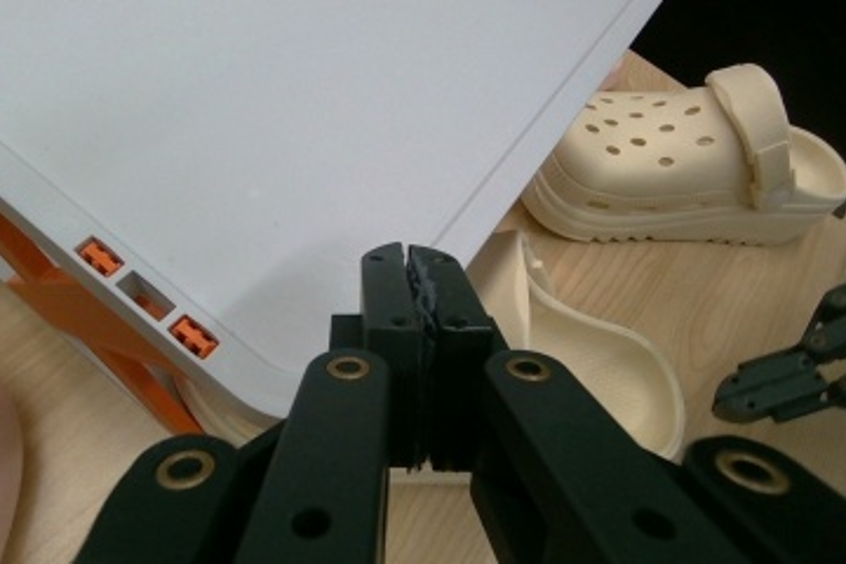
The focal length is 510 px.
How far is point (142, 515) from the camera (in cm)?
5.2
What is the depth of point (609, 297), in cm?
34.6
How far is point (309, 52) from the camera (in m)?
0.171
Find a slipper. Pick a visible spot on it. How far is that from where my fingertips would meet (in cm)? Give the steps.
Where the fingertips would meet: at (400, 291), depth ≈ 11.2 cm
Slipper: at (685, 165), depth ≈ 32.0 cm
Forward = object depth - fingertip depth = 32.0 - 11.2 = 20.8 cm
Right of the fingertips ≈ 19.9 cm
Down from the fingertips ≈ -7.6 cm
Distance = √(forward² + right² + down²) = √(20.8² + 19.9² + (-7.6)²) = 29.8 cm
